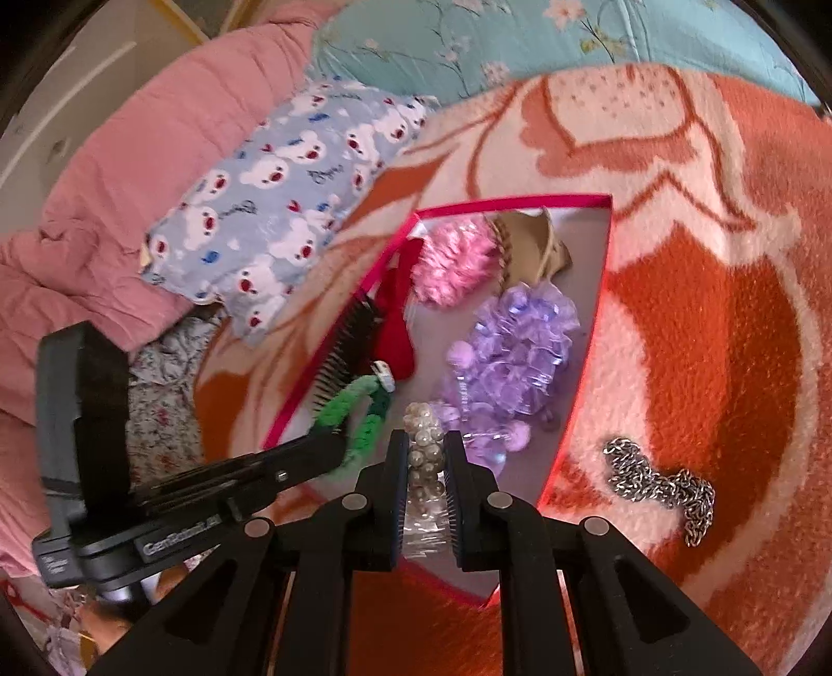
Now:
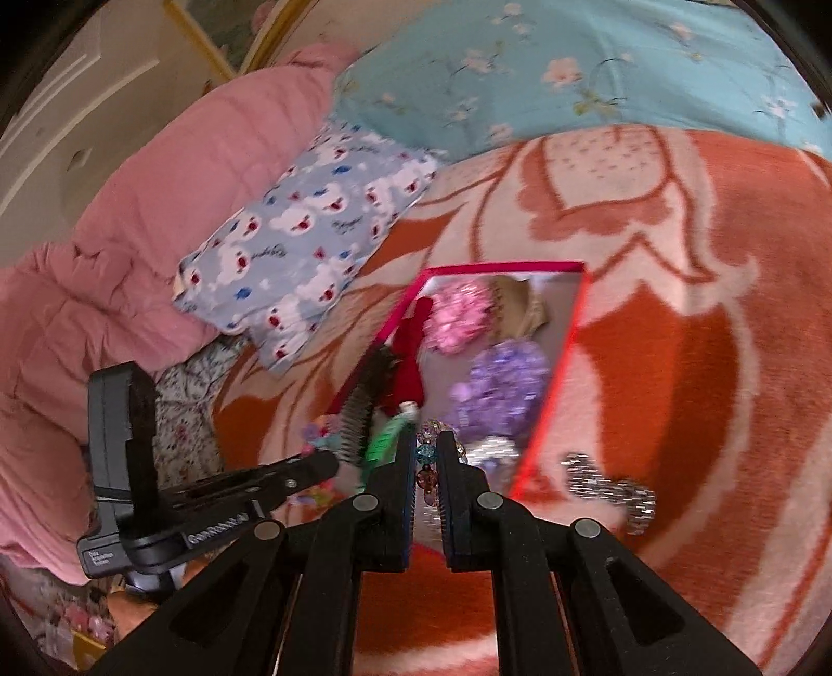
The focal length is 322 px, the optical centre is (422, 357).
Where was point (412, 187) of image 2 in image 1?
[399, 134]
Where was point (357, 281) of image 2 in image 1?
[338, 236]
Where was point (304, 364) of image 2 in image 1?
[279, 331]
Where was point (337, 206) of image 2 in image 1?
[313, 154]
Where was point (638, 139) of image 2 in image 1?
[654, 78]
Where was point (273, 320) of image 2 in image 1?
[245, 284]
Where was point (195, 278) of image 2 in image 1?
[162, 247]
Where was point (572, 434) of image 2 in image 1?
[611, 412]
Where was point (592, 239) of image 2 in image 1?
[612, 176]
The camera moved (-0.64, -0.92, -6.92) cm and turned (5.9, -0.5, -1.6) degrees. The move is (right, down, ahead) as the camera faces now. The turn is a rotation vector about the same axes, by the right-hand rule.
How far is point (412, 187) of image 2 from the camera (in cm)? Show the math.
Same point in image 1: (399, 134)
Lens distortion: too large to triangulate
Depth by eye ≈ 59.2 cm
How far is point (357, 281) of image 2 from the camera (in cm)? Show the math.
Same point in image 1: (338, 236)
Lens distortion: too large to triangulate
Depth by eye ≈ 56.3 cm
